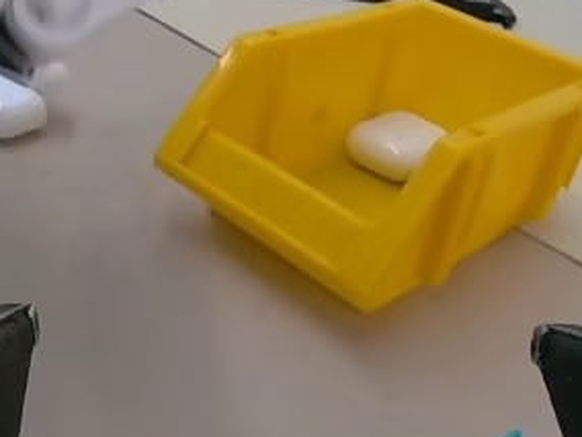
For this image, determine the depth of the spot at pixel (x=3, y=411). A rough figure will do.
8 cm
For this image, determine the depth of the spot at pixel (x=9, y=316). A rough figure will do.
9 cm
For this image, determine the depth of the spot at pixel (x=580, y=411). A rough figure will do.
9 cm
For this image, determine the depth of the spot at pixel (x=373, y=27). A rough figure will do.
41 cm
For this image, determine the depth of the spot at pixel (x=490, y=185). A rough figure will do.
33 cm
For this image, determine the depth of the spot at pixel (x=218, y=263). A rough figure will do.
34 cm
